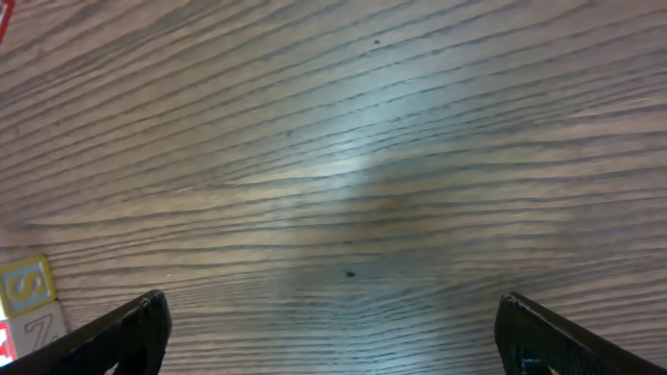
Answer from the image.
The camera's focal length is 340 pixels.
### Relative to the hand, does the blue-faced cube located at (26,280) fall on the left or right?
Left, as far as I can tell.

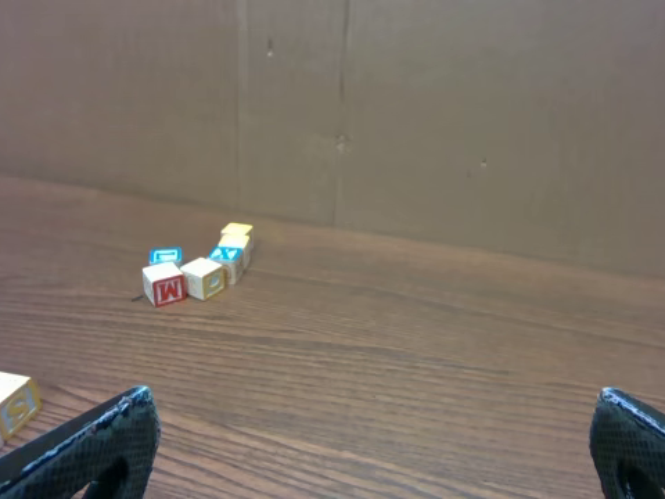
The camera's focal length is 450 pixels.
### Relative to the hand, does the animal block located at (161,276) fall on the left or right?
Left, as far as I can tell.

